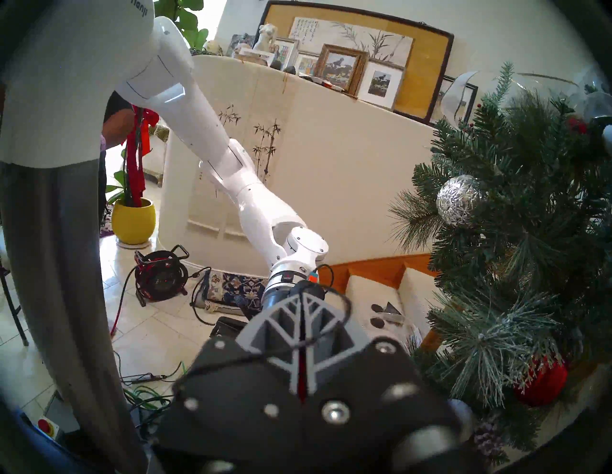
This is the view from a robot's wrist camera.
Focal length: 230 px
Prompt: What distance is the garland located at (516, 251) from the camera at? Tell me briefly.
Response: The garland located at (516, 251) appears at a camera distance of 19 cm.

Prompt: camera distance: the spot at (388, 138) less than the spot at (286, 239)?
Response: no

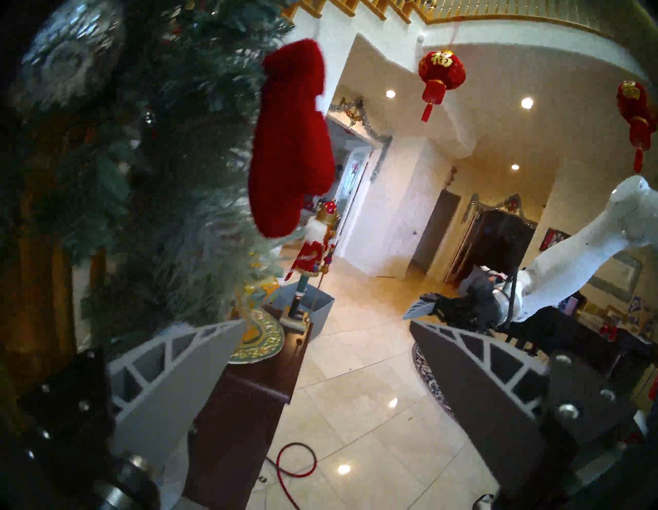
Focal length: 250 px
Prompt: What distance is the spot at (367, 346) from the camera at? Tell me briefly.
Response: The spot at (367, 346) appears at a camera distance of 205 cm.

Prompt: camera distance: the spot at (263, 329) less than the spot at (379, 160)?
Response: yes

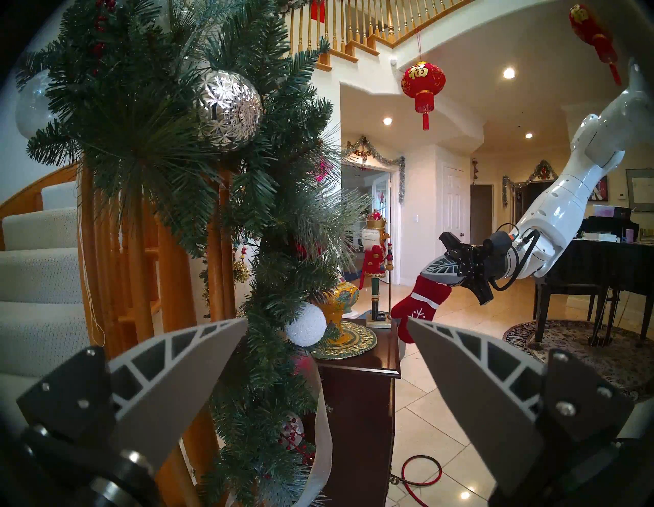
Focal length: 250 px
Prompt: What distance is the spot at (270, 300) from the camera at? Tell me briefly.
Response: The spot at (270, 300) appears at a camera distance of 34 cm.

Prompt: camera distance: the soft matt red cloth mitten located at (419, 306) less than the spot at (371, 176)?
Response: yes

